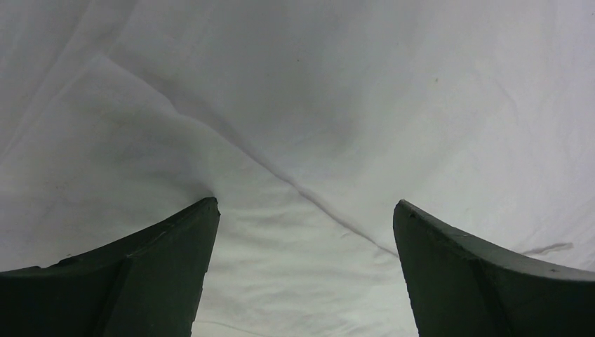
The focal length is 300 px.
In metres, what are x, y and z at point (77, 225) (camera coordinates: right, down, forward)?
(-0.100, 0.025, 0.132)

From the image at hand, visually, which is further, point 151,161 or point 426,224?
point 151,161

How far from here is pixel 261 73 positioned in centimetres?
12.6

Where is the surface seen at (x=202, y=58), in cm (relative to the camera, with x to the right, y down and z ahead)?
(-3.8, -4.2, 11.5)

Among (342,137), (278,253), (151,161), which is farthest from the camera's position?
(278,253)

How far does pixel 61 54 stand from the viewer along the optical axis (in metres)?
0.10

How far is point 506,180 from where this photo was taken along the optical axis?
245 millimetres

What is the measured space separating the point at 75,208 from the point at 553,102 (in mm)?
296

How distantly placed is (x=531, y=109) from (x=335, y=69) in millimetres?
160

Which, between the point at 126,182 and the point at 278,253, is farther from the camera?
the point at 278,253

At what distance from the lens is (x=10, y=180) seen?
113 mm

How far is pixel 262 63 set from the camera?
12.4cm

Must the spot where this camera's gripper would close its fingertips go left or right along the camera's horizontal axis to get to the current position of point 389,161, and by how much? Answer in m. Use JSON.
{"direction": "right", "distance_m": 0.052}

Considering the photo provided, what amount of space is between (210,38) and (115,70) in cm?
3.5

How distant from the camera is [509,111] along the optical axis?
199mm

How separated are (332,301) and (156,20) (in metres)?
0.23

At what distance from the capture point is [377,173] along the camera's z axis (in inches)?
7.24

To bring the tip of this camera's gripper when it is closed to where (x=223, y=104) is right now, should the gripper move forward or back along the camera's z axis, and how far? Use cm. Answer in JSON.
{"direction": "back", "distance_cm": 2.2}

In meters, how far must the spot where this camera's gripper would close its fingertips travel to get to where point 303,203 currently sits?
0.03

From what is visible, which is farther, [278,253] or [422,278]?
[278,253]

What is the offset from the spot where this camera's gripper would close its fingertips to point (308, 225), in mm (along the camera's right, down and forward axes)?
(4, 16, 38)

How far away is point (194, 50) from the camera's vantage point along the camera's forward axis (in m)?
0.11

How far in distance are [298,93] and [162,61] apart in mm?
57

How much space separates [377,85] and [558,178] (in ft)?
0.81

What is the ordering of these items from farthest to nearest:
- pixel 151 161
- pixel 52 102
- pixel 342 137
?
pixel 342 137 > pixel 151 161 > pixel 52 102

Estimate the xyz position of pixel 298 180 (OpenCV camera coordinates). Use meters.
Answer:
(-0.002, 0.006, 0.165)

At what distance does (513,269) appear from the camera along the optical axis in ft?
0.22
